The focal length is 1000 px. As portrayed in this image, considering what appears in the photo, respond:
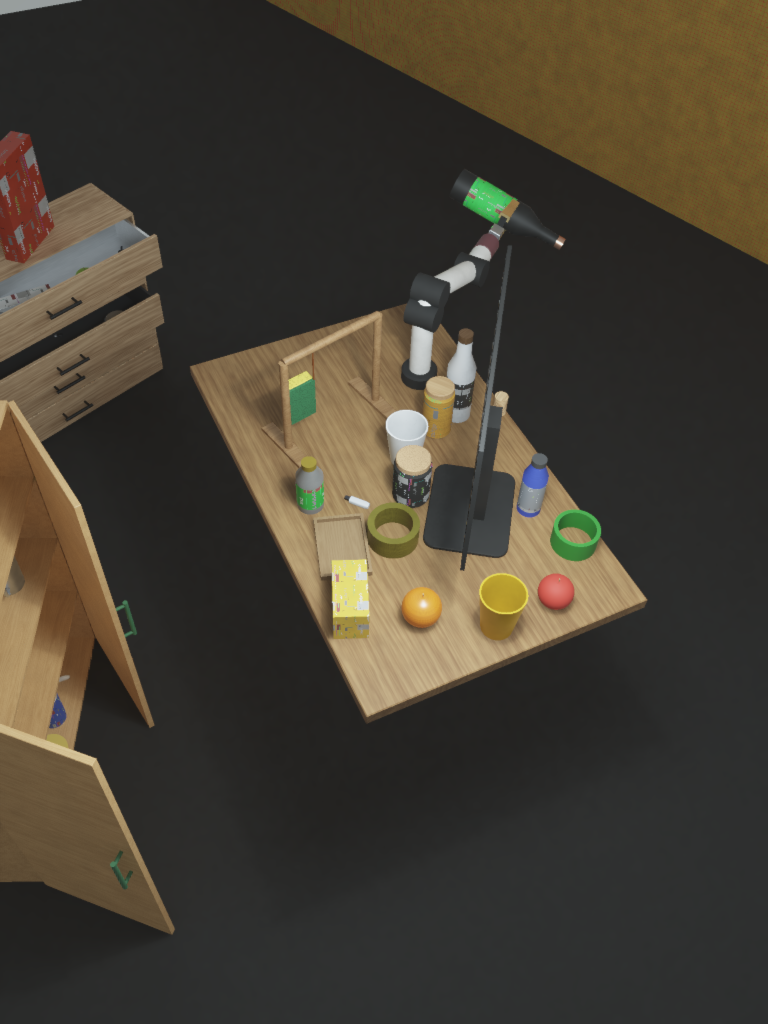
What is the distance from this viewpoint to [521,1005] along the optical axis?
2.29 m

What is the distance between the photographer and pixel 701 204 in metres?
4.07

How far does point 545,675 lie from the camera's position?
9.259 ft

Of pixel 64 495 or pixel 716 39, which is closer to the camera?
pixel 64 495

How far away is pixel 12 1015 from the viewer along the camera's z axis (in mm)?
2246

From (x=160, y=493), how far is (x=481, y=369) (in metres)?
1.22

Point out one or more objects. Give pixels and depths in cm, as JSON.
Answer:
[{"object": "box", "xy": [350, 599], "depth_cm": 180.6}, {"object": "sponge", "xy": [302, 397], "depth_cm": 203.8}]

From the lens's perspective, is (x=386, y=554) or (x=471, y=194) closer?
(x=386, y=554)

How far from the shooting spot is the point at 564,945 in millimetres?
2374

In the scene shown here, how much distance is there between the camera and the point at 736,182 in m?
3.90

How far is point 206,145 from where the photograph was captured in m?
4.41

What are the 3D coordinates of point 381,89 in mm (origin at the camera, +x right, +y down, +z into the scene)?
(-12, -2004, 4745)

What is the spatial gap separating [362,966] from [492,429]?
1341 mm

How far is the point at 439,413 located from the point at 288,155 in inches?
106.87

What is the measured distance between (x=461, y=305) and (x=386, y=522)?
1980 millimetres

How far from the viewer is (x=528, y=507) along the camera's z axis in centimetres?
200.8

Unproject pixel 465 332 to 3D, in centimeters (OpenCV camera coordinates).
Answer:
(16.5, -36.4, 202.8)

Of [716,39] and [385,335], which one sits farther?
[716,39]
